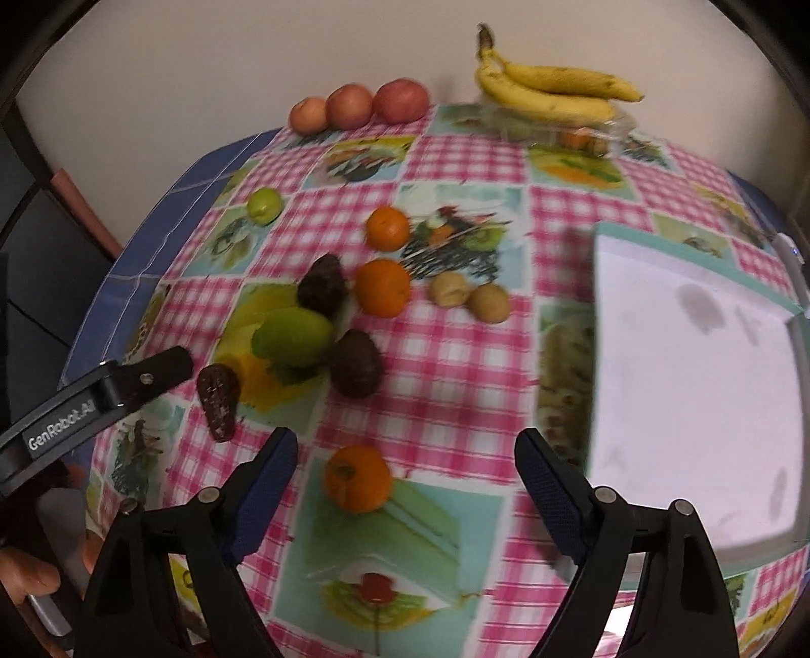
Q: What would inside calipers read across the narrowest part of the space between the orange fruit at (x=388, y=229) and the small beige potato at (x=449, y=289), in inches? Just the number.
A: 2.0
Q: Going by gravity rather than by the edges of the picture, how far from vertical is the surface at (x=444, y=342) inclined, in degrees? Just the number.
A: 90
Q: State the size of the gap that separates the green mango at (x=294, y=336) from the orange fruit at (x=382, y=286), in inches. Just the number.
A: 0.8
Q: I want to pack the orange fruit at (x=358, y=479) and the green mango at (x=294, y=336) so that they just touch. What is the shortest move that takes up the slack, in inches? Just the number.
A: 2.3
